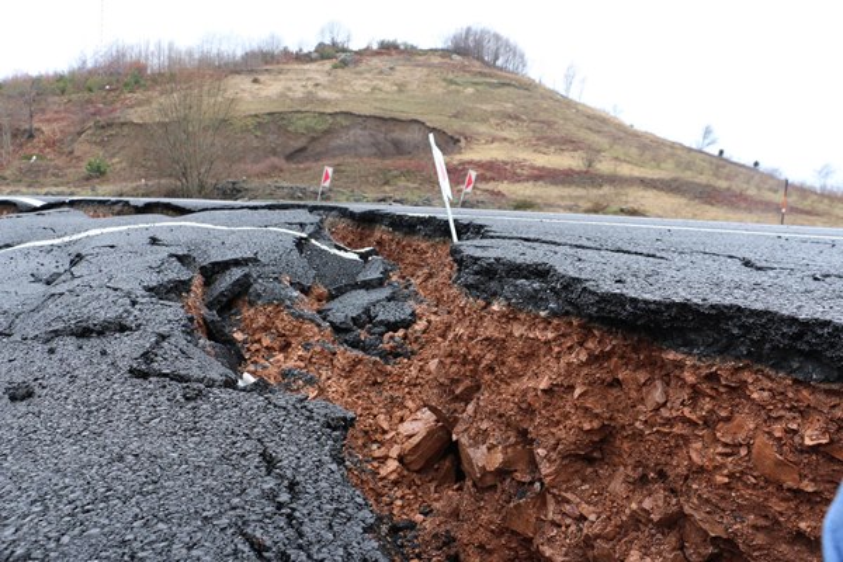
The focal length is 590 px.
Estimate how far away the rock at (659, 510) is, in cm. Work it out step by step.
Edges: (630, 507), (681, 507)
Real span: about 17.6 cm
Span in the image = 681 - 630 = 51 px
Depth = focal length * real span / span in the image = 590 * 17.6 / 51 = 203.6 cm
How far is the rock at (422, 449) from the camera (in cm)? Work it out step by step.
Edges: (402, 464), (449, 430)
Real span: about 29.9 cm
Span in the image = sqrt((449 - 402)^2 + (464 - 430)^2) = 58 px
Depth = focal length * real span / span in the image = 590 * 29.9 / 58 = 304.2 cm
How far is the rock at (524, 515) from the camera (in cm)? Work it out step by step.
Edges: (532, 494), (532, 538)
Real span: about 18.2 cm
Span in the image = 538 - 494 = 44 px
Depth = focal length * real span / span in the image = 590 * 18.2 / 44 = 244.0 cm
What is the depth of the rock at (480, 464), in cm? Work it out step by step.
Edges: (458, 438), (495, 483)
Real span: about 26.2 cm
Span in the image = sqrt((495 - 458)^2 + (483 - 438)^2) = 58 px
Depth = focal length * real span / span in the image = 590 * 26.2 / 58 = 266.5 cm
